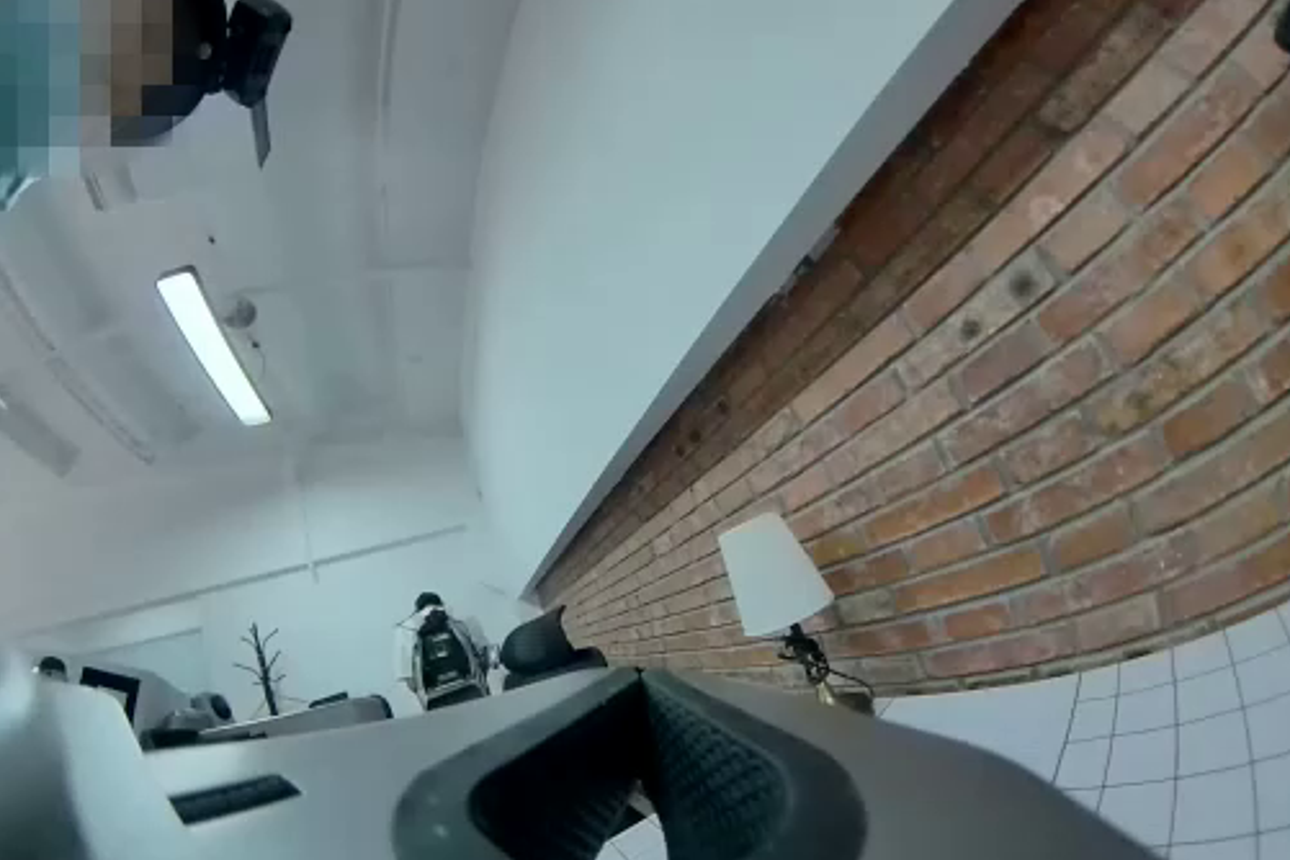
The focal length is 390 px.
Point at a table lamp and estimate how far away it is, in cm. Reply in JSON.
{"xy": [778, 590], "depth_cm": 56.7}
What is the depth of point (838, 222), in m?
0.484
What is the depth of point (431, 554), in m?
2.913
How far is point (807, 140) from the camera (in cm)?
35.5
